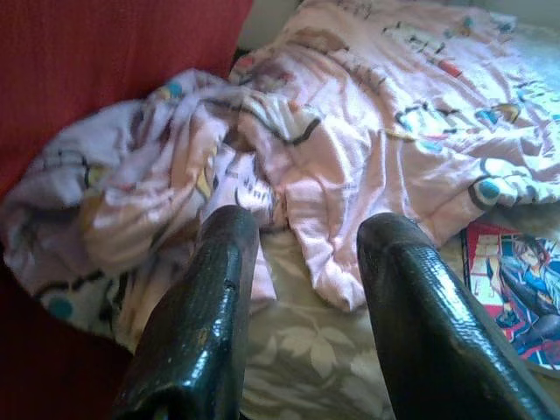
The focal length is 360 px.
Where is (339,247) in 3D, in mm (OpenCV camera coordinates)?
(72, 43, 439)

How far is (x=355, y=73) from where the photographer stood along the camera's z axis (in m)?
0.78

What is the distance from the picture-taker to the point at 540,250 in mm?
487

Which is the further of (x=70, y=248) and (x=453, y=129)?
(x=453, y=129)

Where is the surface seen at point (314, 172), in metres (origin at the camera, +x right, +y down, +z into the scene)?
(0.045, -0.052, 0.476)

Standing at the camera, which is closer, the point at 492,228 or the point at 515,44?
the point at 492,228

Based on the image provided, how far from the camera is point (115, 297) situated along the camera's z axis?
0.40 meters

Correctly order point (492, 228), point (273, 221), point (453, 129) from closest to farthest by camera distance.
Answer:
point (273, 221)
point (492, 228)
point (453, 129)

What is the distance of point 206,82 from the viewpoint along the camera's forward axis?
67.2 cm

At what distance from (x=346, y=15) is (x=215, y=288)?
3.889 ft

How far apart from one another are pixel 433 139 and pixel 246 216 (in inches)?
22.10

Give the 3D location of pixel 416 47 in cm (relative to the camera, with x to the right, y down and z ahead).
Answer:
(36.8, -44.5, 95.8)

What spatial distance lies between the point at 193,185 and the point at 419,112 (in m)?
0.53

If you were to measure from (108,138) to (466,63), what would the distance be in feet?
2.92

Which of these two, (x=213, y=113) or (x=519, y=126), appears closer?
(x=213, y=113)

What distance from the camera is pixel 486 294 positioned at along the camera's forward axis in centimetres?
42.6

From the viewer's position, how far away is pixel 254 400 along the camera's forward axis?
47.3 centimetres

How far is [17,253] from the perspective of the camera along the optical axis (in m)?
0.38

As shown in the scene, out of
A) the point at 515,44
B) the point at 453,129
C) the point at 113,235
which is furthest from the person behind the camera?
the point at 515,44

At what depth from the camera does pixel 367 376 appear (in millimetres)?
392

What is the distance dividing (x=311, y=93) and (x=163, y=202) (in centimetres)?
45.4

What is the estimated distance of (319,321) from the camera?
402 mm

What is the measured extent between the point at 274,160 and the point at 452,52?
2.567ft
